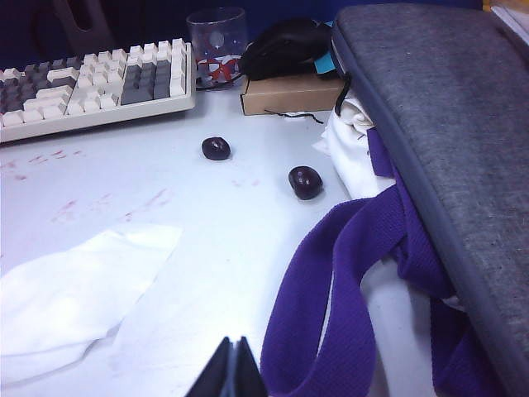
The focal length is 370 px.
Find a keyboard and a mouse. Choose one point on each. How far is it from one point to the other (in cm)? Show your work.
Keyboard: at (74, 93), depth ≈ 46.8 cm
Mouse: at (291, 41), depth ≈ 44.0 cm
Gap across the image ≈ 27.1 cm
Depth gap = 46.8 − 44.0 = 2.8 cm
Straight-line distance = √(gap across the image² + depth gap²) = √(27.1² + 2.8²) = 27.2 cm
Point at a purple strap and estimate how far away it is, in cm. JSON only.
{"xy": [362, 231], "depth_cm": 24.1}
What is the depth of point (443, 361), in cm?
20.3
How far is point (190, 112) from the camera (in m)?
0.49
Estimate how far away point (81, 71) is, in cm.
49.4
